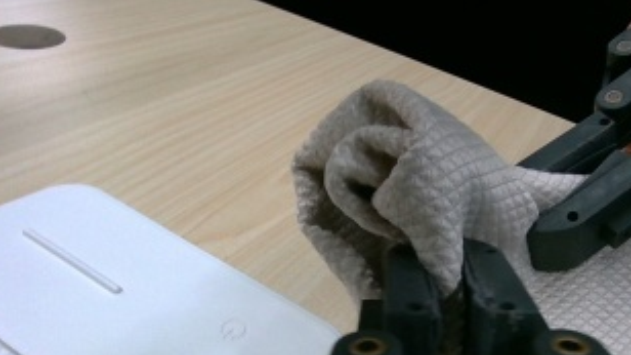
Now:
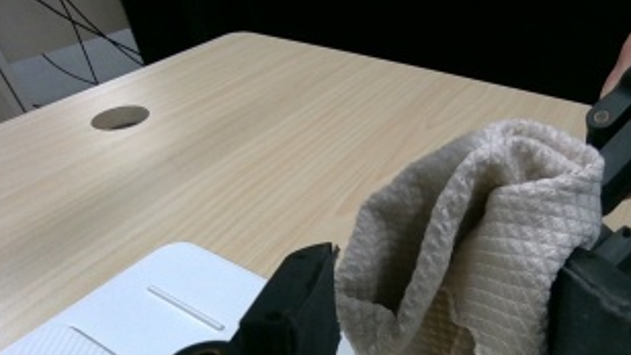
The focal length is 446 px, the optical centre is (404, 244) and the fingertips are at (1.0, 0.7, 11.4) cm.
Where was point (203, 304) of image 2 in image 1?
[98, 260]
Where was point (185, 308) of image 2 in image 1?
[72, 262]
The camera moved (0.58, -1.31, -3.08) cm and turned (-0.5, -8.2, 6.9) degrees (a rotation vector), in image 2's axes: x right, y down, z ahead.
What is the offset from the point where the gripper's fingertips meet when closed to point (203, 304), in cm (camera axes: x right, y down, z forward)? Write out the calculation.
Match in image 1: (98, 260)
Lens distortion: small
With the camera's turn undone = (98, 260) rotated by (0.5, 8.2, -6.9) degrees = (187, 285)
Shift in y = 285 - 304 = -19 px
Pixels from centre = 285 - 244 = 41 px
Depth = (focal length * move down - pixels from centre * move ahead) / shift = (446 * (-1.31) - 41 * (-3.08)) / (-19) = (-584.26 - (-126.28)) / (-19) = -457.98 / (-19) = 24.1 cm
Right of the camera = (x - centre x) * depth / focal length = (203 - 404) * 24.1 / 446 = -10.9 cm
Down from the camera = (y - centre y) * depth / focal length = (304 - 244) * 24.1 / 446 = 3.2 cm
Offset = (right, down, depth) - fingertips = (-10.9, 3.2, 24.1) - (1.0, 0.7, 11.4) = (-11.9, 2.5, 12.7) cm
If I closed now, would that point be between the fingertips? no
